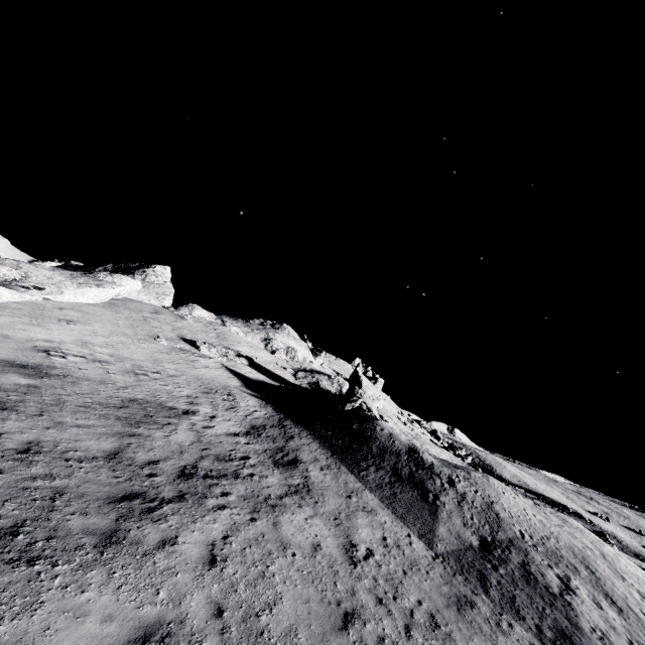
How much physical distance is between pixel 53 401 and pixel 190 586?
9354 mm

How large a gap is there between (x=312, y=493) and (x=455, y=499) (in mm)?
7495

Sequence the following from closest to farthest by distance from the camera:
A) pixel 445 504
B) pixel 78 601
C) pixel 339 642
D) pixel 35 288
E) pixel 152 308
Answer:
pixel 78 601
pixel 339 642
pixel 445 504
pixel 35 288
pixel 152 308

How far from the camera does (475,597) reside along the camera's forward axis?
957cm

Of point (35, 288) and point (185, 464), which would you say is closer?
point (185, 464)

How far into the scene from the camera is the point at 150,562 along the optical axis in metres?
6.25

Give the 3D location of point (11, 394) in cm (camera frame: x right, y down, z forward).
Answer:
(-1041, 241, 1080)

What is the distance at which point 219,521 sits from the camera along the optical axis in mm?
8500

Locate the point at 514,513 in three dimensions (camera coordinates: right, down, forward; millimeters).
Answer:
(9860, 9808, 16562)

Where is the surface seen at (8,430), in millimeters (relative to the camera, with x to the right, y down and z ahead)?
(-8708, 3005, 8945)

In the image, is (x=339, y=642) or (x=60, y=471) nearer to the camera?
(x=339, y=642)

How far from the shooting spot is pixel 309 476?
46.4 ft

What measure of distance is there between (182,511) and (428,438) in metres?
55.1

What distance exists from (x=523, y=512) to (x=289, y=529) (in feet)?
47.5

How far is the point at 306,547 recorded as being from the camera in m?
8.86

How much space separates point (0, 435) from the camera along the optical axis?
8.59 meters

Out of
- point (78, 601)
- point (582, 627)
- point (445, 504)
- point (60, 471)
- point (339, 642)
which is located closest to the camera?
point (78, 601)

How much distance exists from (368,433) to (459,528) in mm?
8071

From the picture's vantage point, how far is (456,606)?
872cm

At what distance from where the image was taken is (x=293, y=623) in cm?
607

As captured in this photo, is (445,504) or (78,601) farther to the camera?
(445,504)

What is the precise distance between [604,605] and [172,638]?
1527cm

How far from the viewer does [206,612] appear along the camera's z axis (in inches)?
220
